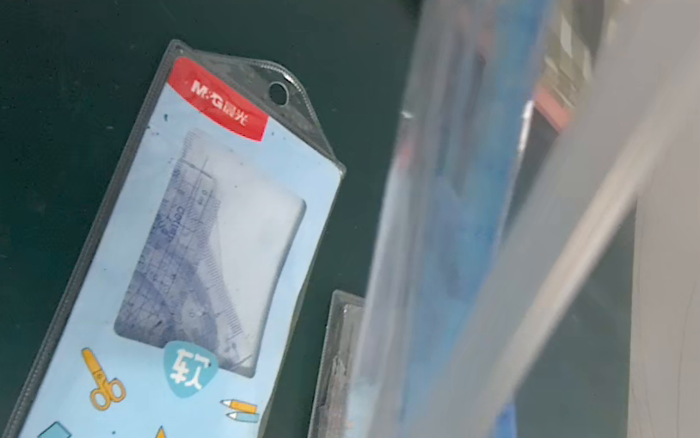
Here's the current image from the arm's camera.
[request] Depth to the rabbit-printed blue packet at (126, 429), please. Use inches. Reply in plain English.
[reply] From where the picture was taken, the rabbit-printed blue packet at (126, 429) is about 7.9 in away.
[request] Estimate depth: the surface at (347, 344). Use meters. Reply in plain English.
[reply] Seen from the camera, the surface at (347, 344) lies at a depth of 0.279 m.
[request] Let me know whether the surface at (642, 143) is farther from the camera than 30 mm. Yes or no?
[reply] yes
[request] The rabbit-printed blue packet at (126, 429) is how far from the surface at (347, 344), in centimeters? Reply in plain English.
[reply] As the crow flies, the surface at (347, 344) to the rabbit-printed blue packet at (126, 429) is 10.5 cm.
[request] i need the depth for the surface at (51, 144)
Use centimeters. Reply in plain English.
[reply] From the lens, the surface at (51, 144) is about 20.1 cm away.
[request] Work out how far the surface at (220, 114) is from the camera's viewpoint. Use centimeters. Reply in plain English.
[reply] The surface at (220, 114) sits 23.7 cm from the camera.
